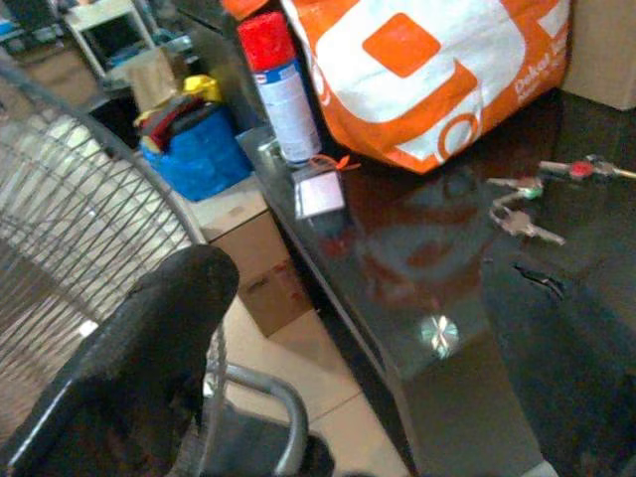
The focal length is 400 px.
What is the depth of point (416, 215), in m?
0.429
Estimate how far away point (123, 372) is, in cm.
6.0
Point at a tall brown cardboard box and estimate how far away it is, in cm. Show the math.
Position in the image: (274, 298)
Edge pixels: (240, 226), (288, 323)
Apparent span = sqrt((288 - 240)**2 + (323 - 226)**2) = 108 px
Actual span ~ 27.2 cm
Distance from the camera = focal length * actual span / apparent span = 400 * 27.2 / 108 = 100.7 cm
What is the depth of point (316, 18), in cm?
39.5
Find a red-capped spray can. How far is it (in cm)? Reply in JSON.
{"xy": [263, 34], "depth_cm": 44.5}
